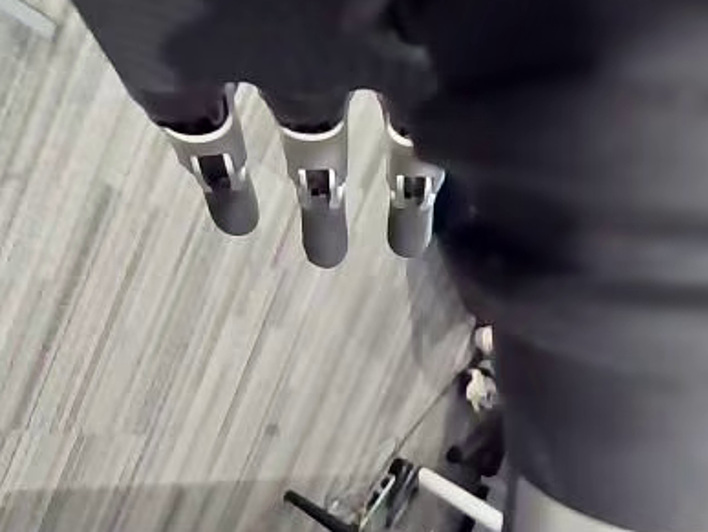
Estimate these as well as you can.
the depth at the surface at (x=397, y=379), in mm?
1434

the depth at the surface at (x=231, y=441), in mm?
1008

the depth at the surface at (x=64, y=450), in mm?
775

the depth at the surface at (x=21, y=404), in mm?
712

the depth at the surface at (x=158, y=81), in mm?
92

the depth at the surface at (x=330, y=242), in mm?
177

